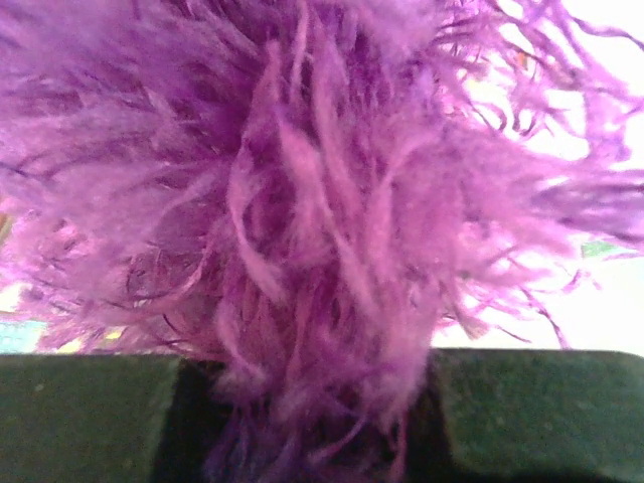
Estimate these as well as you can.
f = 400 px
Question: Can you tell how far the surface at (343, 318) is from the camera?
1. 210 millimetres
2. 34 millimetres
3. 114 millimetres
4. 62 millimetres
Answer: 4.

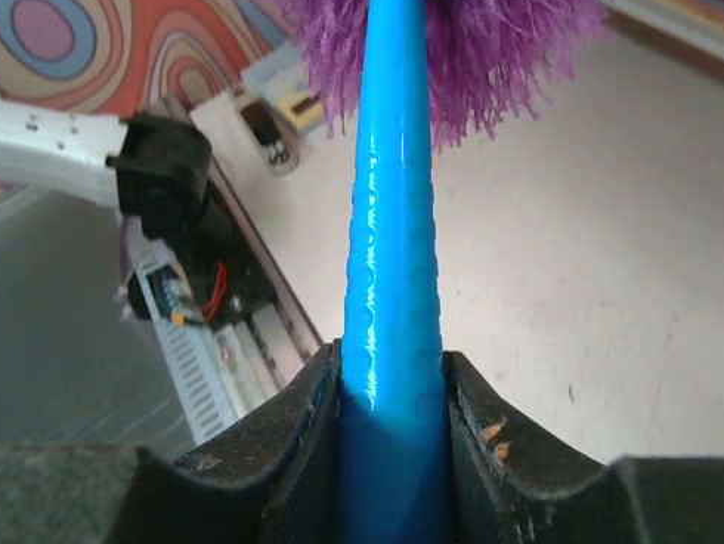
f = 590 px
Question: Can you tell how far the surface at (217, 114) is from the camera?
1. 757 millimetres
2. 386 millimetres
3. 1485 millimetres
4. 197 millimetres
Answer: 1.

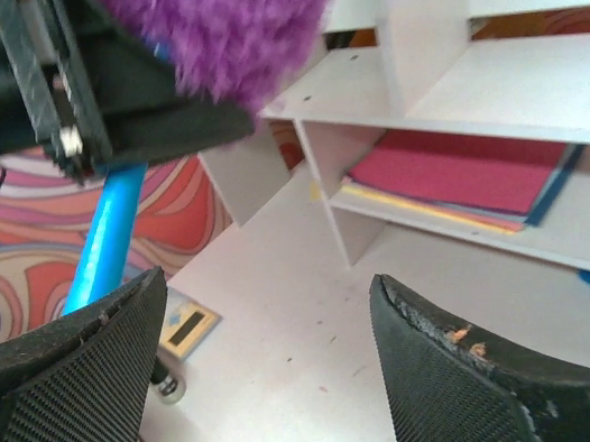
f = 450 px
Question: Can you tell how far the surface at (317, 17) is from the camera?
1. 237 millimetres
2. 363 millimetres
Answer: 1.

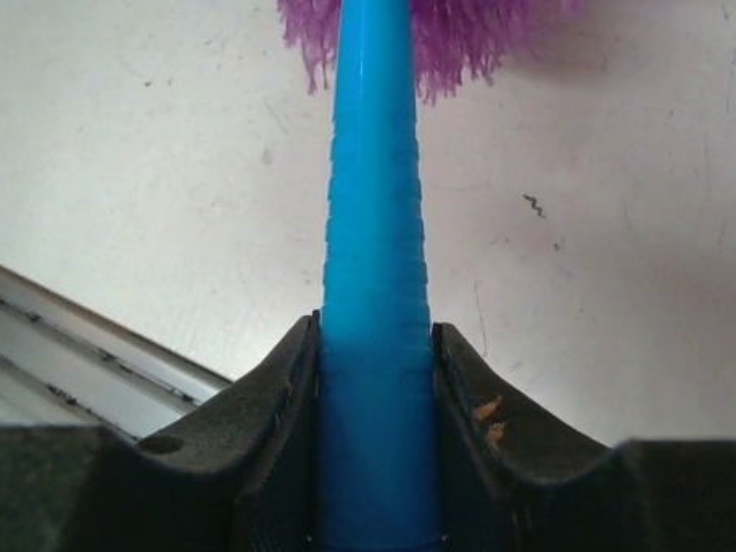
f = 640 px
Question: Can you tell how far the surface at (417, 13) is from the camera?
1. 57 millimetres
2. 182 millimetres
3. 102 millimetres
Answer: 2.

